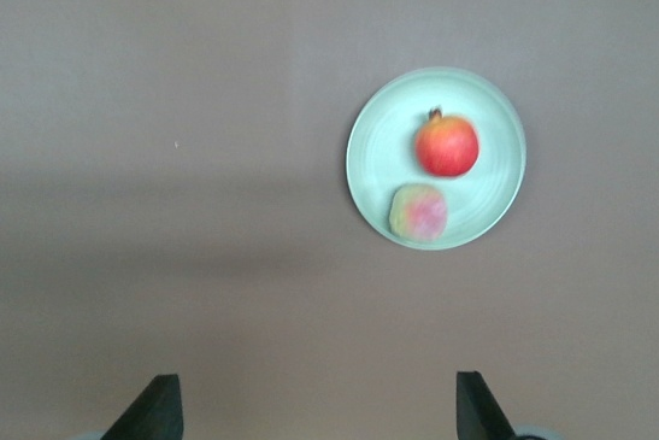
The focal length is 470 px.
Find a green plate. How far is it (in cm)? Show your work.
Location: (383, 164)
Edge pixels: (436, 68), (436, 248)
Size in the image = 248 - 68 = 180 px
Actual size ~ 23.2 cm
Depth = focal length * actual size / size in the image = 470 * 23.2 / 180 = 60.6 cm
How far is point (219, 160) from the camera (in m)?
0.616
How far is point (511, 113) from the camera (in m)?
0.579
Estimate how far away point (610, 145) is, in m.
0.606
